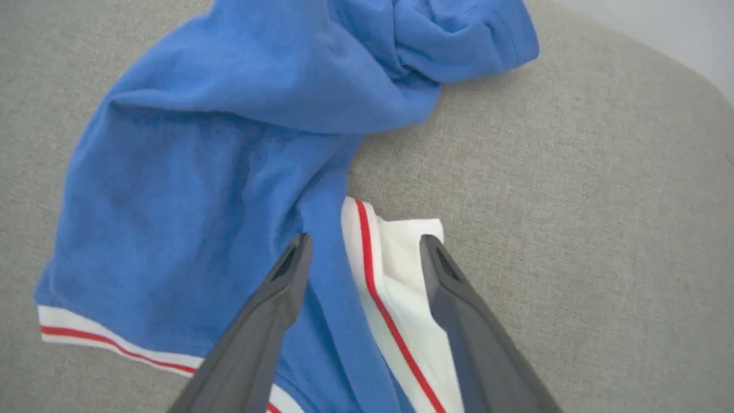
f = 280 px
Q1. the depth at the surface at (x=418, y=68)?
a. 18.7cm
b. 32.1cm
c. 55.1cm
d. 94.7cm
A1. a

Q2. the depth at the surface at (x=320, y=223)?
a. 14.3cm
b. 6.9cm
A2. a

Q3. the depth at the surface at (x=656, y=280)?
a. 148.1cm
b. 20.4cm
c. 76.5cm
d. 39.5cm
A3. b

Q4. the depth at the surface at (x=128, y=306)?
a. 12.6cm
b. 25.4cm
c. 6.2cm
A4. a

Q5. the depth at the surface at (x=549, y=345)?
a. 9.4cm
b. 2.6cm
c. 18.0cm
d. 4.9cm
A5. c

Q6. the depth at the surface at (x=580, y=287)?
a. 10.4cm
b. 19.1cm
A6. b

